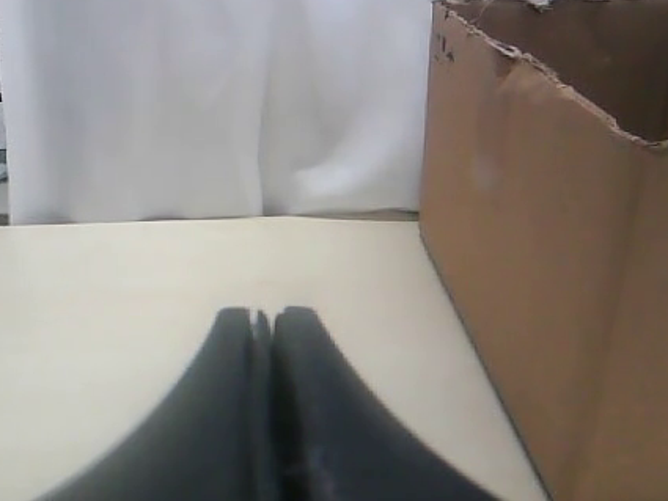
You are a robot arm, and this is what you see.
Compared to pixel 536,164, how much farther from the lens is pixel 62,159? 296 mm.
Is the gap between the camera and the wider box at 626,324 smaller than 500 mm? Yep.
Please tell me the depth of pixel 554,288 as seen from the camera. 367 mm.
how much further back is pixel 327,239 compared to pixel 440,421 209 mm.
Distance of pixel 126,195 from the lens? 690 mm.
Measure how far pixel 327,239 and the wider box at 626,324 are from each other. 369 mm.
